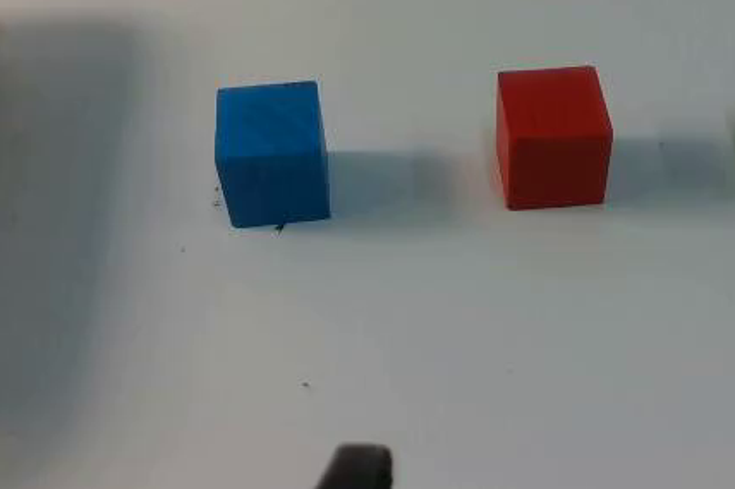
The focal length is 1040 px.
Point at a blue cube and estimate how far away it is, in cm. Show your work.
Location: (268, 146)
Edge pixels: (264, 86), (277, 223)
Size in the image = √((277 - 264)² + (223 - 86)²) = 138 px
True size ≈ 6.6 cm
Distance = focal length · true size / size in the image = 1040 · 6.6 / 138 = 49.7 cm
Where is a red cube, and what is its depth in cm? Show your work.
Location: (555, 134)
Edge pixels: (549, 68), (559, 205)
Size in the image = √((559 - 549)² + (205 - 68)²) = 137 px
True size ≈ 6.6 cm
Distance = focal length · true size / size in the image = 1040 · 6.6 / 137 = 50.1 cm
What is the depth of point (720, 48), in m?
0.587
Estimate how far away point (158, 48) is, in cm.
59.9
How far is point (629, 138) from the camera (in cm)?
54.2
